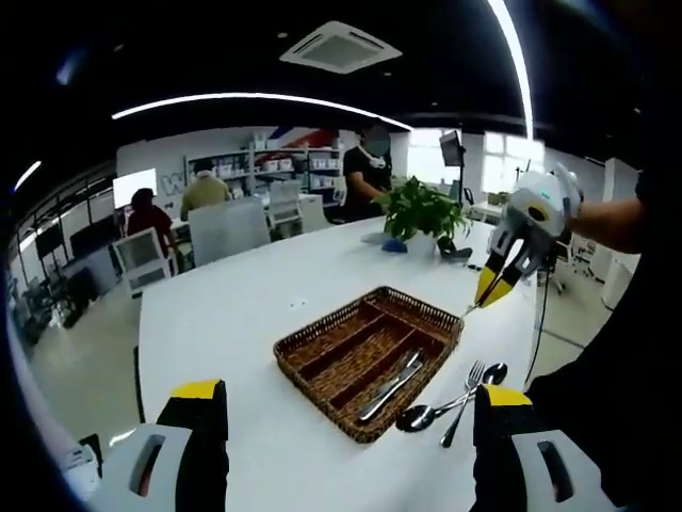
The spot at pixel [477, 122] has a depth from the camera of 150.7 inches.
The camera sees the spot at pixel [480, 283] at a depth of 9.8 inches.
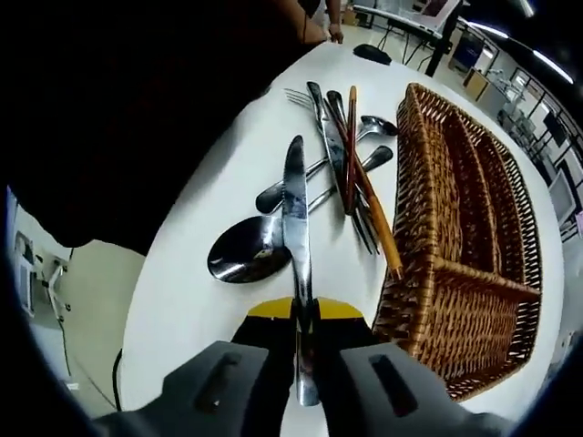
The spot at pixel [154, 258] has a depth from the camera of 5.2 inches.
The camera sees the spot at pixel [332, 174] at a depth of 6.7 inches.
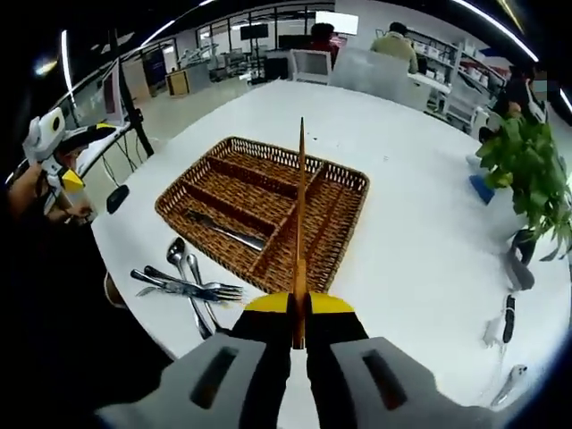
The spot at pixel [268, 253] has a depth from the camera of 10.3 inches.
The camera sees the spot at pixel [231, 87] at a depth of 142.7 inches.
